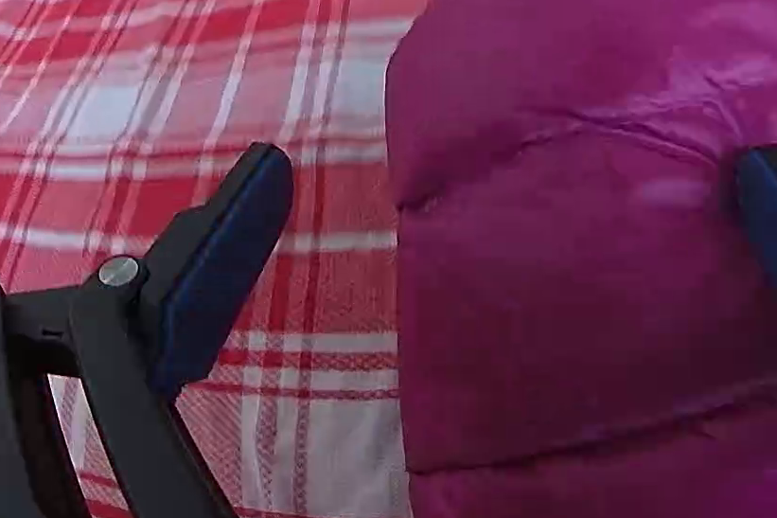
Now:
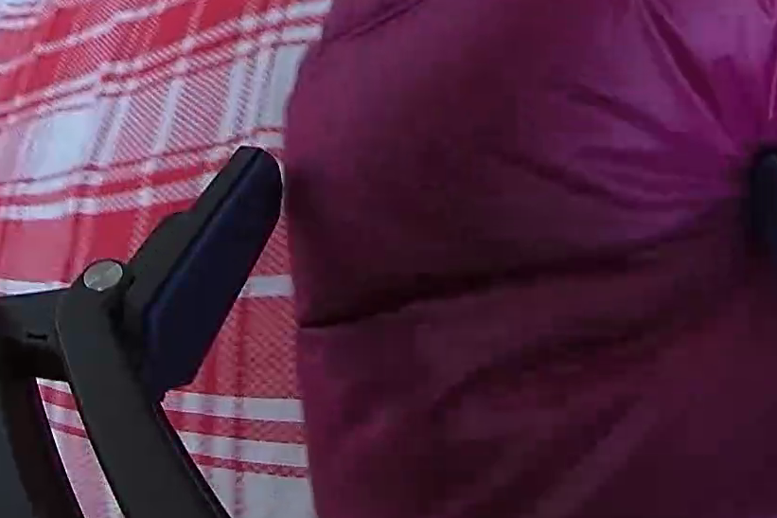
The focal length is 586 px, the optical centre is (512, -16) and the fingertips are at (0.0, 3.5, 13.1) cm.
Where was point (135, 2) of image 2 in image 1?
out of view
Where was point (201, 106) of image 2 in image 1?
[261, 97]
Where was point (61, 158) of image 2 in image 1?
[101, 125]
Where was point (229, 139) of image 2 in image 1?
[296, 125]
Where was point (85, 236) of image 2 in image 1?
[132, 197]
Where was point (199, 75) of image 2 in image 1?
[257, 71]
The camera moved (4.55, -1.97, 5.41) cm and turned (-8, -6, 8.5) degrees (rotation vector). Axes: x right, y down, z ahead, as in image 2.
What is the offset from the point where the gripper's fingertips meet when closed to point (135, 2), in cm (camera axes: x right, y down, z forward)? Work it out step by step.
Same point in image 1: out of view, so can't triangulate
Depth ~ 27.6 cm
Right of the camera ~ -20.9 cm
Down from the camera ~ 1.0 cm
Offset = (right, down, depth) - fingertips = (-20.9, 1.0, 27.6) - (0.0, 3.5, 13.1) = (-20.9, -2.5, 14.5) cm
Between the fingers? no
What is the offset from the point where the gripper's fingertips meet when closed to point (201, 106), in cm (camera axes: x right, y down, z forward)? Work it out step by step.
Same point in image 1: (261, 97)
Lens distortion: too large to triangulate
Depth ~ 20.9 cm
Right of the camera ~ -12.6 cm
Down from the camera ~ 4.9 cm
Offset = (right, down, depth) - fingertips = (-12.6, 4.9, 20.9) - (0.0, 3.5, 13.1) = (-12.6, 1.4, 7.8) cm
Between the fingers? no
